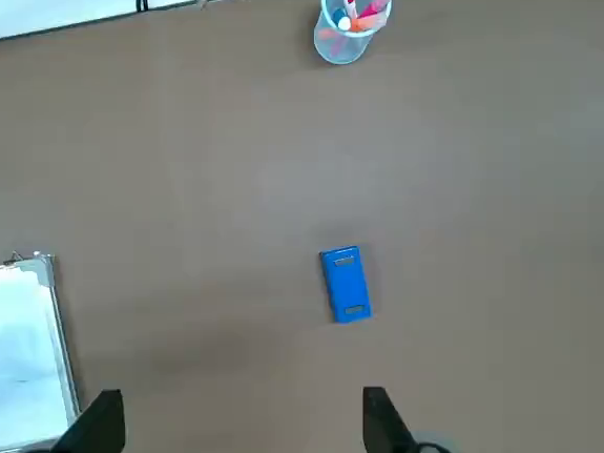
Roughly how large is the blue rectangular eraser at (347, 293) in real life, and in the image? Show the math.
Real span ~ 10.8 cm
Edge pixels: (339, 249), (353, 320)
Span in pixels = sqrt((353 - 339)**2 + (320 - 249)**2) = 72 px
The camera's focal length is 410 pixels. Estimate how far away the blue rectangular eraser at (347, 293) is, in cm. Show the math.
Distance = focal length * real span / span in pixels = 410 * 10.8 / 72 = 61.5 cm
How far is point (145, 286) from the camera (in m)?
0.62
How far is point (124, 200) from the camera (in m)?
0.62
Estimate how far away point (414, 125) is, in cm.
61.5
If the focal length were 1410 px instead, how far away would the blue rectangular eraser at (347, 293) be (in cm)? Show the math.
Distance = focal length * real span / span in pixels = 1410 * 10.8 / 72 = 211.5 cm
